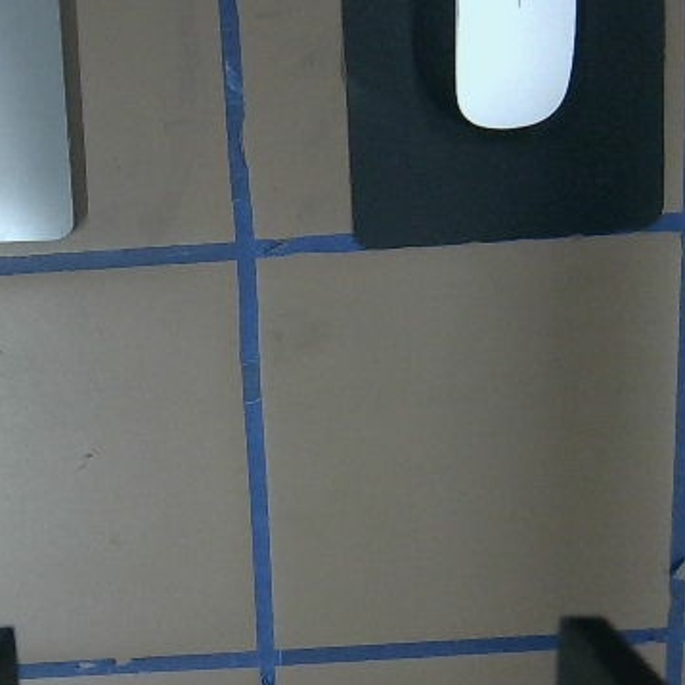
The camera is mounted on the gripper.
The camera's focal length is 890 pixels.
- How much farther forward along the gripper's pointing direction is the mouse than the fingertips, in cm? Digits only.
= 29.3
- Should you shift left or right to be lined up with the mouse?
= right
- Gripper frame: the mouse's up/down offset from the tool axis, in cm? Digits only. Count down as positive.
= -17.9
